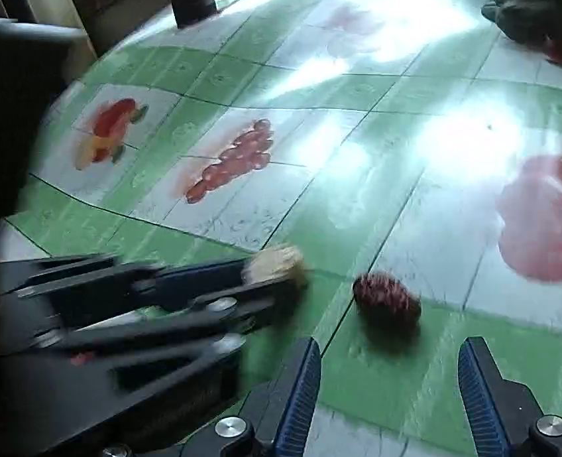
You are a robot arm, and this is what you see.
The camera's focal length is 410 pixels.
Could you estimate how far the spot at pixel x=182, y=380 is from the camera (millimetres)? The camera is 94 millimetres from the spot at pixel x=182, y=380.
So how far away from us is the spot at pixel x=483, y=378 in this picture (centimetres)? Its depth is about 8.4 centimetres.
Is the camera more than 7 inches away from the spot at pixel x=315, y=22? Yes.
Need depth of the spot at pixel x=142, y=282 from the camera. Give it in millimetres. The spot at pixel x=142, y=282 sits about 167 millimetres away.
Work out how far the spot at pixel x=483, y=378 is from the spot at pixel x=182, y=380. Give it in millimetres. Best guess: 73 millimetres.
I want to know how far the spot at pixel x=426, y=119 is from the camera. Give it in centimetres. 25.1 centimetres, roughly.
